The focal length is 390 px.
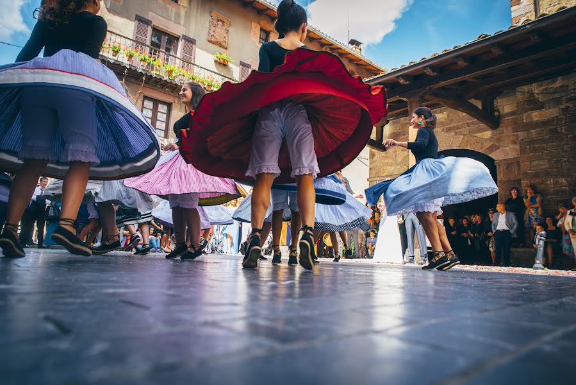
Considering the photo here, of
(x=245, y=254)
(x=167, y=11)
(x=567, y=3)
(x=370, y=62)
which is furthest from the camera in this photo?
(x=370, y=62)

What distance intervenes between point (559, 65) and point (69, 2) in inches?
370

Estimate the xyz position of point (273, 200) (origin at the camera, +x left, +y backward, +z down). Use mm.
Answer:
(154, -4078, 84)

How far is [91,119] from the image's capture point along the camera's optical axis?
2.34 meters

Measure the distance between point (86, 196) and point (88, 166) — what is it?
2396 mm

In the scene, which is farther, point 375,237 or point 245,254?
point 375,237

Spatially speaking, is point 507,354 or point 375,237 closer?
point 507,354

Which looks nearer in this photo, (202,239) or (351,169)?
(202,239)

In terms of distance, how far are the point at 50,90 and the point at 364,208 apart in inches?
163

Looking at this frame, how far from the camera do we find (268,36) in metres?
19.4

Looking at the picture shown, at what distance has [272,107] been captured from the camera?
2.46 metres

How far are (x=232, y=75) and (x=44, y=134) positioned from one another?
54.3 feet

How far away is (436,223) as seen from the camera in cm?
362

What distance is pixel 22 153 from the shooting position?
2.19m

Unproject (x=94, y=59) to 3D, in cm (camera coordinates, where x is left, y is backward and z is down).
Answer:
(118, -238, -80)

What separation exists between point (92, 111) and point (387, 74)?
25.1 feet

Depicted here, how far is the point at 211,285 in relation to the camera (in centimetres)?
115

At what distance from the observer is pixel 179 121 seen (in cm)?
360

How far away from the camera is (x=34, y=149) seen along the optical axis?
2.21 m

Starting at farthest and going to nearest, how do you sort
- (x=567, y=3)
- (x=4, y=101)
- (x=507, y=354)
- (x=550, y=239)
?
1. (x=567, y=3)
2. (x=550, y=239)
3. (x=4, y=101)
4. (x=507, y=354)

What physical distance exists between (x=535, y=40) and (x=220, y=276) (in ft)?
26.2

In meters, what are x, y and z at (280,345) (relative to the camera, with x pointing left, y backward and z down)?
(0.01, -0.47, 0.18)

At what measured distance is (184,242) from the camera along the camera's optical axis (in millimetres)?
3656
